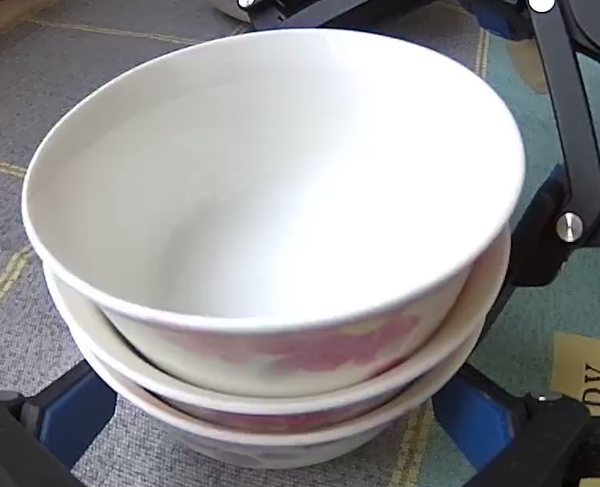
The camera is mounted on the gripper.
Between point (x=268, y=364) and point (x=549, y=28), what's closest to the camera?
A: point (x=549, y=28) B: point (x=268, y=364)
B
How far away does point (x=455, y=94) sit from the point where this was shot?
A: 134 millimeters B: 253 millimeters C: 71 millimeters
A
Depth to point (x=476, y=134), please.
A: 127 millimeters B: 15 millimeters C: 30 millimeters D: 62 millimeters
A
what is distance of point (x=274, y=89) to the camera
A: 160 millimeters B: 324 millimeters C: 79 millimeters
A
depth of point (x=64, y=198)
A: 650 millimeters B: 215 millimeters C: 124 millimeters D: 374 millimeters
C
Checking: how far is point (x=382, y=266) from my camera right now?
A: 44 millimeters B: 79 millimeters C: 144 millimeters
C
